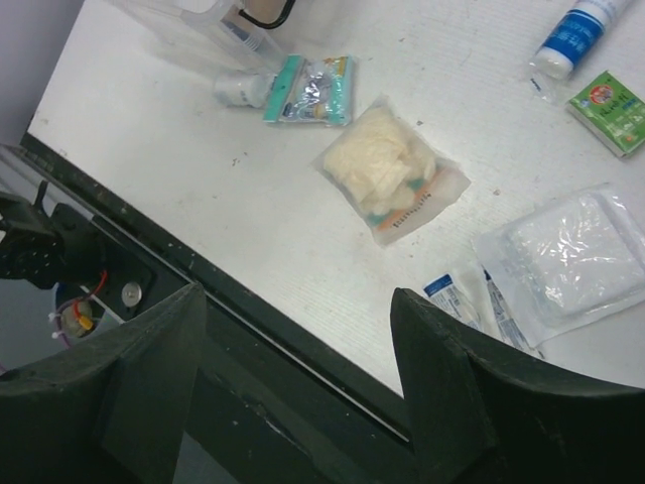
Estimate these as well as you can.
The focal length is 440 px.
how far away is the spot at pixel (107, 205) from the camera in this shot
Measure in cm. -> About 55.2 cm
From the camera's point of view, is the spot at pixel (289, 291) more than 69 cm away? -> No
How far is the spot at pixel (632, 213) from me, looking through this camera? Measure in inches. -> About 13.2 in
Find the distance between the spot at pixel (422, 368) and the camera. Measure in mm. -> About 110 mm
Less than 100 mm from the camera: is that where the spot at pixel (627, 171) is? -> No
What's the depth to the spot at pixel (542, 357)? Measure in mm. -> About 342 mm
